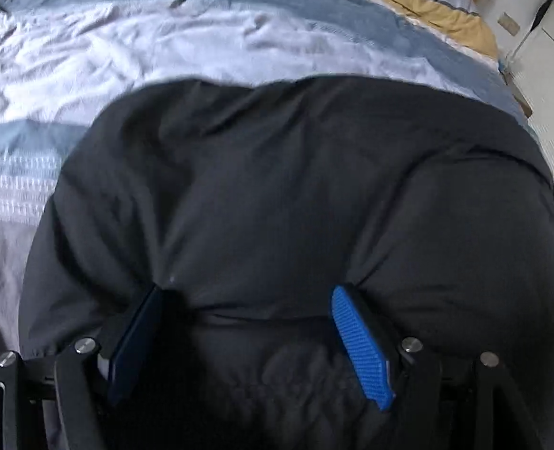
What is the depth value of the point at 248,241? Measure in mm. 127
Please determine how far apart the large black padded garment at 300,174 and the striped duvet at 157,32 are. Measure in mm. 354
is the large black padded garment at 300,174 nearer to camera compared to the striped duvet at 157,32 yes
What's the depth to the point at 264,278? Measure in mm. 123
If you measured straight from the point at 131,26 to the point at 278,165 with a ruler, what would you get? Measure in mm. 380
nearer the camera? the point at 281,288 or the point at 353,156 point at 281,288
